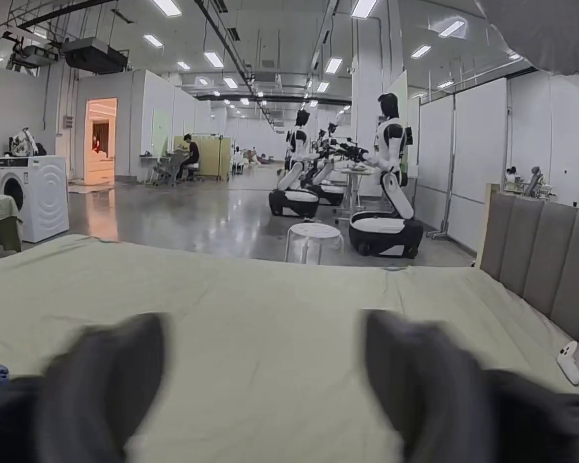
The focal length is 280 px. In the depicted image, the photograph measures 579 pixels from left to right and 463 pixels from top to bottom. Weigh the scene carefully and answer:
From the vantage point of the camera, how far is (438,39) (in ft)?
21.18

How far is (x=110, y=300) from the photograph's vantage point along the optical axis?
68.1 cm

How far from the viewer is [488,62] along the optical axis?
682.1 cm

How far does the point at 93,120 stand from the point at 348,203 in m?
7.25

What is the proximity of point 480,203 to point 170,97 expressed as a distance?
8208mm

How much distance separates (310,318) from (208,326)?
271mm

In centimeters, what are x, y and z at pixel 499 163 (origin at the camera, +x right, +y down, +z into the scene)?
(201.6, -56.8, 217.5)

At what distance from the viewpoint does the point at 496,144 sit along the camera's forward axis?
2192 millimetres

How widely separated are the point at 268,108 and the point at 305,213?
4.87m

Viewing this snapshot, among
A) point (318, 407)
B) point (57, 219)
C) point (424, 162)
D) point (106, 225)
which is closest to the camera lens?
point (318, 407)

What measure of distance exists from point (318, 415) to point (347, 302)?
0.45 metres

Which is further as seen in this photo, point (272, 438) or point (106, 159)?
point (106, 159)

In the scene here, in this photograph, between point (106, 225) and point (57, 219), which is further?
point (106, 225)

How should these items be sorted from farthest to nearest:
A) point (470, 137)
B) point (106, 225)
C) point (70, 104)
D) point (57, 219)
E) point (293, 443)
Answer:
1. point (70, 104)
2. point (106, 225)
3. point (470, 137)
4. point (57, 219)
5. point (293, 443)

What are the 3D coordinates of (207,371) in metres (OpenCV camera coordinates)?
(-0.156, 0.284, 0.508)

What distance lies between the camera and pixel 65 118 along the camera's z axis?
5.55 metres

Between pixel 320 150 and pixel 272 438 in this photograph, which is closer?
pixel 272 438

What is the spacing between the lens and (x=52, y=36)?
4.14 m

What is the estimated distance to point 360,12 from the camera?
368.6 cm

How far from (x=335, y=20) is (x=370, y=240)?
6476 millimetres

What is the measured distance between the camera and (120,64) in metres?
5.58

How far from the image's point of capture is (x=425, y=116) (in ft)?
12.13

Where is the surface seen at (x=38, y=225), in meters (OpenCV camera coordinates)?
(-2.362, 0.029, 1.977)
